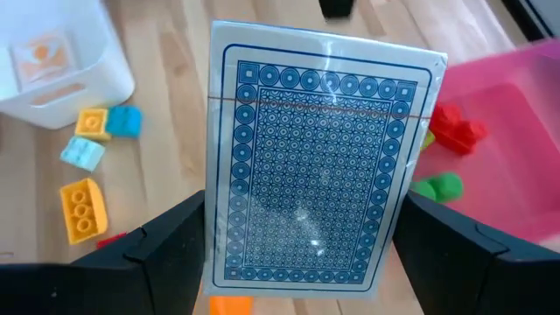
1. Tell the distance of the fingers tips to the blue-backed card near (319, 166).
1.1 inches.
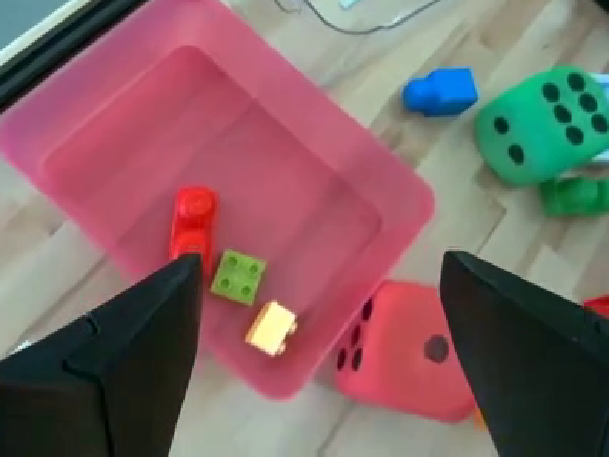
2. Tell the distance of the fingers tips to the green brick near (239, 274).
10.2 inches.
